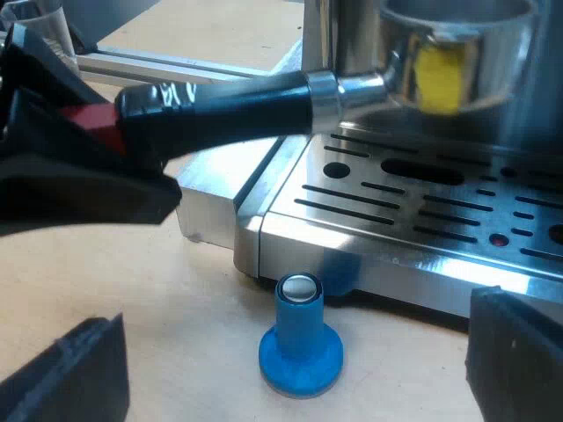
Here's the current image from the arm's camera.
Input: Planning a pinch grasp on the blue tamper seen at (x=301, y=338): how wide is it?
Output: Close to 4.6 centimetres.
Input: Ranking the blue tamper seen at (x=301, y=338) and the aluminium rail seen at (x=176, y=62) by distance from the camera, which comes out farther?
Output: The aluminium rail is the farther one.
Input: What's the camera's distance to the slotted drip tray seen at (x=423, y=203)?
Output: The slotted drip tray seen at (x=423, y=203) sits about 34.6 centimetres away.
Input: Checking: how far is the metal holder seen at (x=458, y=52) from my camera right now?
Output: Close to 18.5 centimetres.
